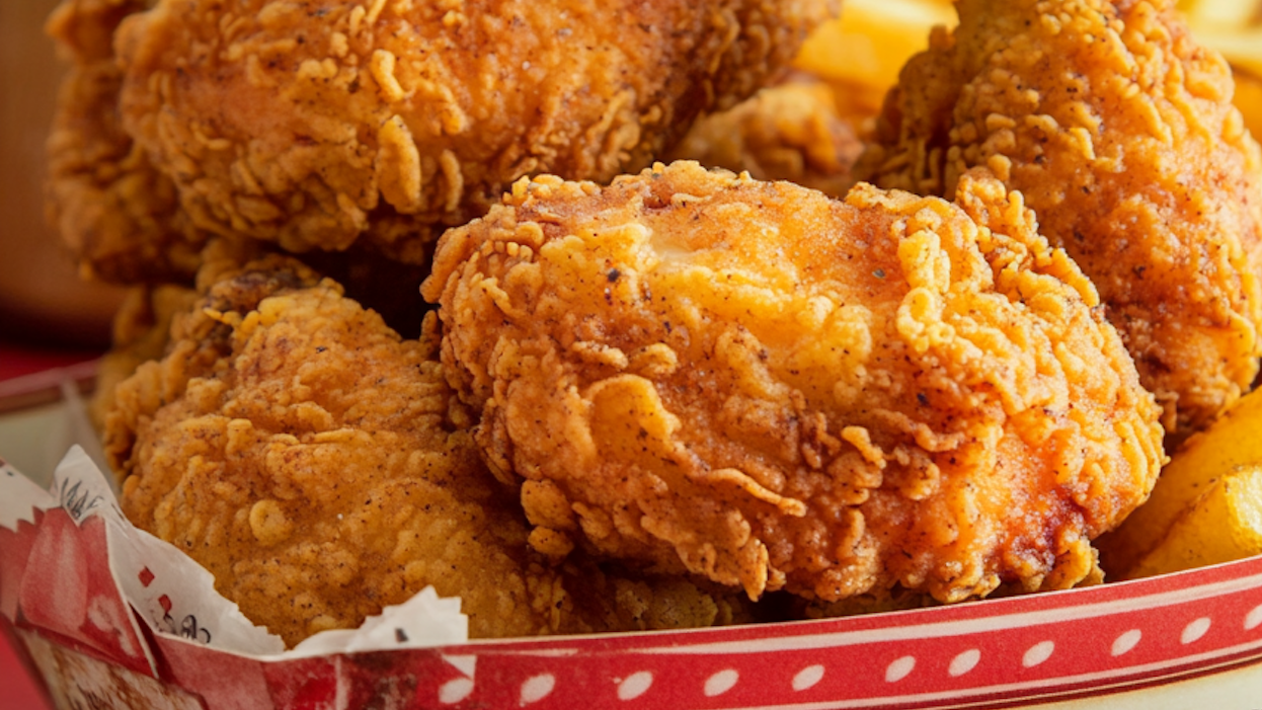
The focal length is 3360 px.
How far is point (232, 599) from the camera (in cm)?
35.1
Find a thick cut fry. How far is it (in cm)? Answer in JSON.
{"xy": [1217, 457], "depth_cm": 38.1}
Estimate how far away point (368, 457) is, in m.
0.356
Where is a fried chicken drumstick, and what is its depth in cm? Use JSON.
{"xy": [517, 6], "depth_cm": 38.4}
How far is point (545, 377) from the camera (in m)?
0.344
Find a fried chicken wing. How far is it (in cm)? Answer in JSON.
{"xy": [793, 383], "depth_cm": 34.3}
